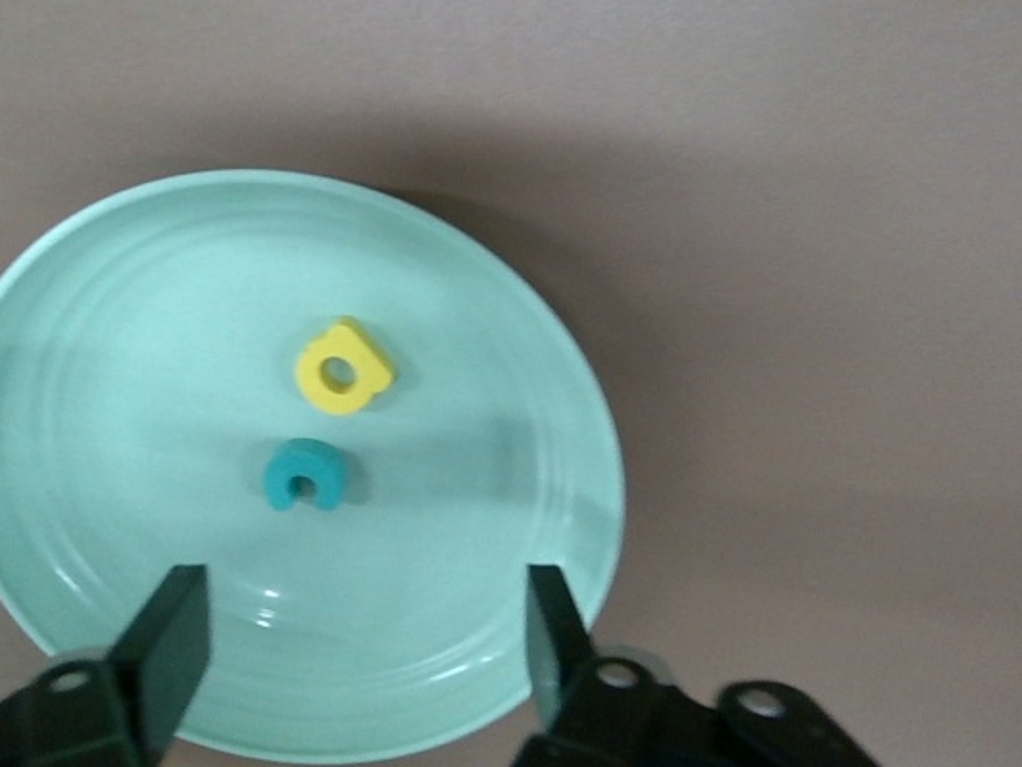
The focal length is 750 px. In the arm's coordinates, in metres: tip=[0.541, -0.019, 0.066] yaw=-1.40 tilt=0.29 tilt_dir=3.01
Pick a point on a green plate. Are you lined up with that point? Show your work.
Green plate: pixel (123, 406)
Going straight down, the gripper lands at: (398, 436)
Gap right in the image: about -0.086 m
Gap up in the image: about 0.010 m
Image right, in the arm's axes = (cos(yaw), sin(yaw)) = (cos(-1.40), sin(-1.40)) = (0.170, -0.985)
Image up, in the arm's axes = (-sin(yaw), cos(yaw)) = (0.985, 0.170)
Move = gap right * image right + gap up * image up = -0.086 * (0.170, -0.985) + 0.010 * (0.985, 0.170) = (-0.005, 0.086) m
New position = tip + move = (0.541, -0.019) + (-0.005, 0.086) = (0.536, 0.067) m
Distance to move = sqrt((-0.005)^2 + 0.086^2) = 0.086 m
Lined up (within 0.02 m)? 0.086 >= 0.02, so no
